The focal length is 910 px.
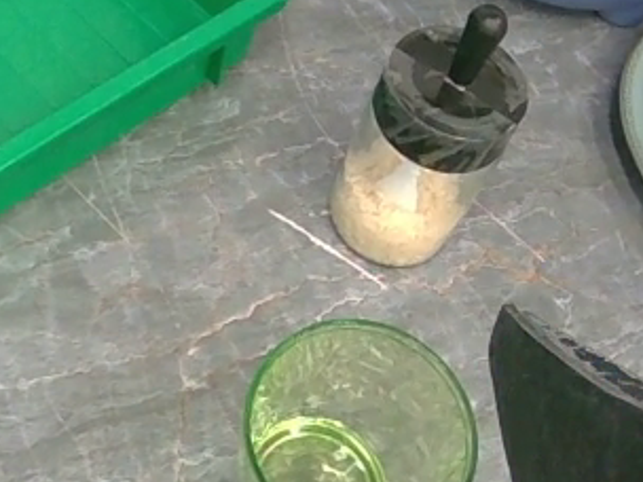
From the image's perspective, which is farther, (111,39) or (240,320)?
(111,39)

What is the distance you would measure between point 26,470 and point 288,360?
0.128 m

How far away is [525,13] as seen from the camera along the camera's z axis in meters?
0.573

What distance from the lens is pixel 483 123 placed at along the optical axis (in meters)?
0.376

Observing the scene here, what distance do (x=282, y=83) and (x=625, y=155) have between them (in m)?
0.200

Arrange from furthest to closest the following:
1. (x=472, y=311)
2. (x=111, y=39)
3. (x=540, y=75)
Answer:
(x=540, y=75) > (x=111, y=39) > (x=472, y=311)

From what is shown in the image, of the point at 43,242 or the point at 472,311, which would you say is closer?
the point at 43,242

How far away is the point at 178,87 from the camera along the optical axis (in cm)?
46.7

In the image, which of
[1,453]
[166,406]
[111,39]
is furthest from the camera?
[111,39]

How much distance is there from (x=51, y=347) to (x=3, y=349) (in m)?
0.021

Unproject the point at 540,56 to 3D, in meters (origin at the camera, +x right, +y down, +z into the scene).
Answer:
(0.130, -0.112, 0.558)

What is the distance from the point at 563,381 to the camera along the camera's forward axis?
119 mm

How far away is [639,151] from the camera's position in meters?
0.507

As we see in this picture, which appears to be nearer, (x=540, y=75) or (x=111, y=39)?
(x=111, y=39)

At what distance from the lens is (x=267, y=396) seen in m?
0.344

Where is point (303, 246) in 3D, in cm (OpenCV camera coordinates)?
(-1.0, 0.3, 45.7)

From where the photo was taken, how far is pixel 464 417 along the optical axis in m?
0.331

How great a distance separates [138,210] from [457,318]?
0.166 m

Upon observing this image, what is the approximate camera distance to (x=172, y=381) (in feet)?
1.339

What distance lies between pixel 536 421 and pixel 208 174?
1.158 feet

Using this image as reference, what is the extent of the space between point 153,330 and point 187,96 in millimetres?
138

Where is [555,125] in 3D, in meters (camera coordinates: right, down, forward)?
(0.133, -0.066, 0.532)

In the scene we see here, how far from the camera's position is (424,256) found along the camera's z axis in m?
0.458
